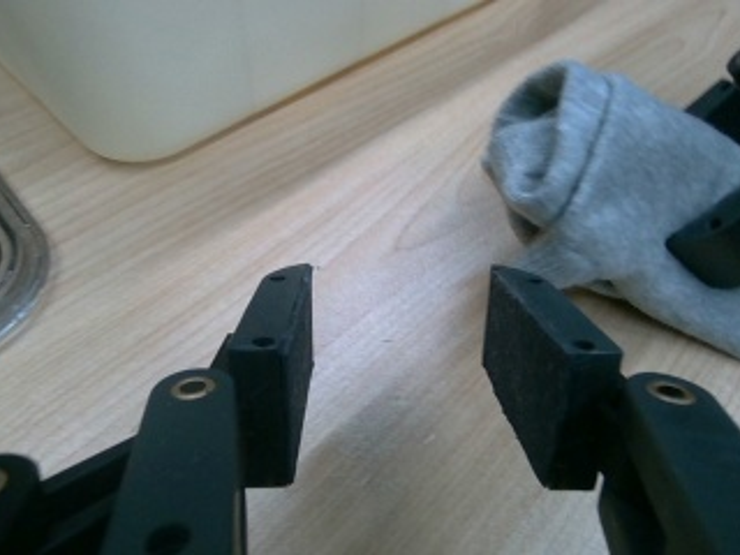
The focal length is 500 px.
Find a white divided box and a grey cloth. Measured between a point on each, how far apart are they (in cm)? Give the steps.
White divided box: at (149, 72), depth: about 15.2 cm
Grey cloth: at (609, 167), depth: about 11.8 cm
Difference across the image: about 12.8 cm
Depth difference = 15.2 - 11.8 = 3.4 cm
Total distance = sqrt(difference across the image^2 + depth difference^2) = sqrt(12.8^2 + 3.4^2) = 13.2 cm
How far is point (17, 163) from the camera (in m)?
0.180
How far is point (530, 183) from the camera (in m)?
0.122
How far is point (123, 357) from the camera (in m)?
0.133
